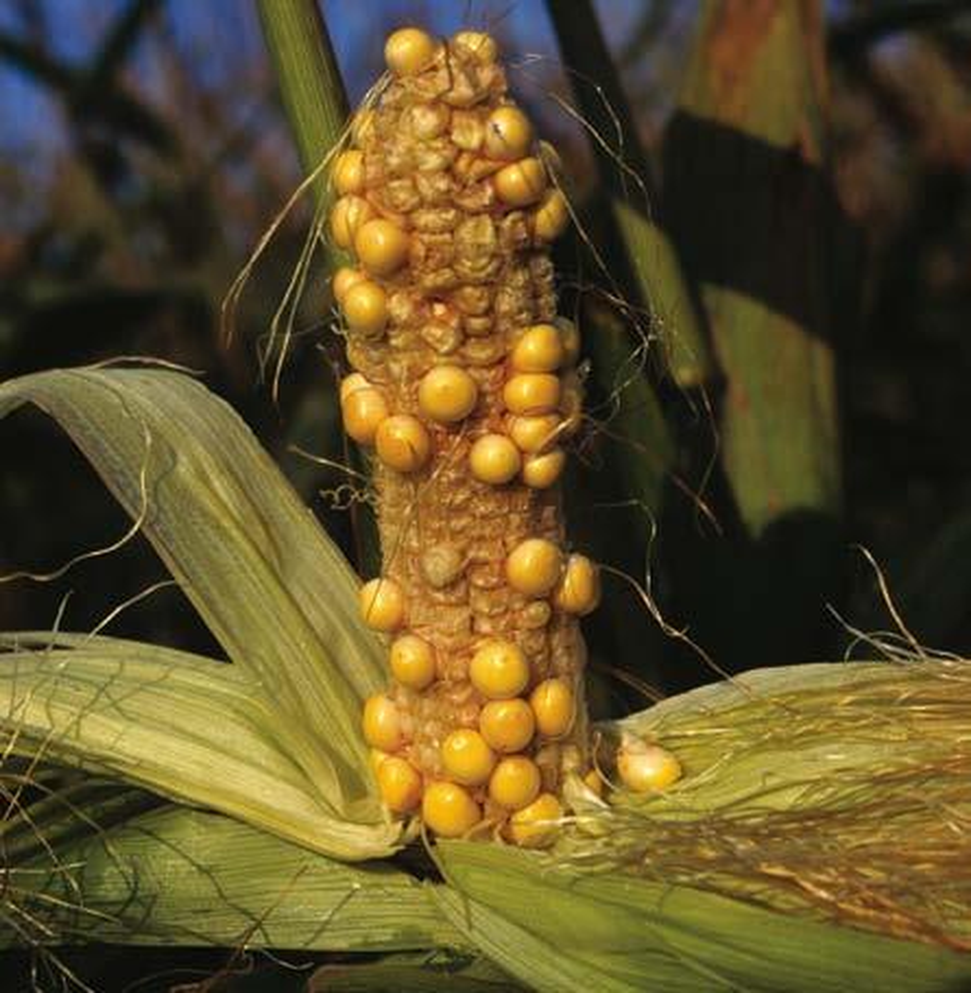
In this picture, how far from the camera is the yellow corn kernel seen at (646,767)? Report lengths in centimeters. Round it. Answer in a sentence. The distance from the camera to the yellow corn kernel seen at (646,767) is 49 cm.
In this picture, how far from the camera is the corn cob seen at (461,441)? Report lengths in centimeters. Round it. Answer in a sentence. The distance from the camera to the corn cob seen at (461,441) is 46 cm.
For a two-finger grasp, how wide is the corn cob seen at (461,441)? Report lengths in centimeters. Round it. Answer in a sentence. The breadth of the corn cob seen at (461,441) is about 4 cm.
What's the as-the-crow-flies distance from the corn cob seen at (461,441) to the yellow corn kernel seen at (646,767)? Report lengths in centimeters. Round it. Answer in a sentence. The distance separating the corn cob seen at (461,441) and the yellow corn kernel seen at (646,767) is roughly 8 cm.
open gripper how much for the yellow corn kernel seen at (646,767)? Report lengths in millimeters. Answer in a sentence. To grasp the yellow corn kernel seen at (646,767), the gripper must open about 9 mm.
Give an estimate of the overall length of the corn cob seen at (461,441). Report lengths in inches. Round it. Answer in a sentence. The longest visible dimension of the corn cob seen at (461,441) is 5 in.
